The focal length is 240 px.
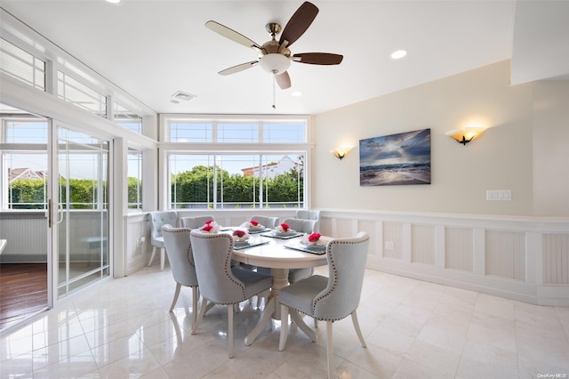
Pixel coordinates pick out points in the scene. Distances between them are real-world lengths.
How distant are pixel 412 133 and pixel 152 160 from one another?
179 inches

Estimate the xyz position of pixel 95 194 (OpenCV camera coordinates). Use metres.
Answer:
(-2.63, 0.07, 3.34)

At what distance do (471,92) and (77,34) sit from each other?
15.0 ft

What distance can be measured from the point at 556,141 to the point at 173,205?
5835 mm

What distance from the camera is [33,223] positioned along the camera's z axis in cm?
418

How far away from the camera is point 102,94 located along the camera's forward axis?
11.2 feet

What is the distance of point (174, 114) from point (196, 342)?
13.4ft

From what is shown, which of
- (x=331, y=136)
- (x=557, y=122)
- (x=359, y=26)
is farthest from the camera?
(x=331, y=136)

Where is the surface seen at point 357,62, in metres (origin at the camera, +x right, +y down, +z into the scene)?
(0.88, -1.53, 2.88)

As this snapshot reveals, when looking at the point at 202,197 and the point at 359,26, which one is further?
the point at 202,197

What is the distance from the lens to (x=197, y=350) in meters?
1.94

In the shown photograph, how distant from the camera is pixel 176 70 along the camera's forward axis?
306cm

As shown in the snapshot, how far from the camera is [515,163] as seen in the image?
287 cm

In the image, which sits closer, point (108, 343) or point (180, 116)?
point (108, 343)

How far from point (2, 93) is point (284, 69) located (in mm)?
2402

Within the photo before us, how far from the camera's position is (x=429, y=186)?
11.4 ft

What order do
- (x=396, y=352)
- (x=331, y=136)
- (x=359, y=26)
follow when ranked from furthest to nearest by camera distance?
(x=331, y=136) > (x=359, y=26) > (x=396, y=352)

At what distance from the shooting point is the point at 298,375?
167cm

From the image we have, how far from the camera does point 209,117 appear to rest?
4742mm

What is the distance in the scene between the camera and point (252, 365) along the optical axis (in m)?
1.78

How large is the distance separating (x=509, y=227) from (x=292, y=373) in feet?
9.86

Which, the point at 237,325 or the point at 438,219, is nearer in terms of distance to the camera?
the point at 237,325

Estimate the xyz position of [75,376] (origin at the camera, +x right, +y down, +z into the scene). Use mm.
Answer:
(-1455, 1300, 1664)
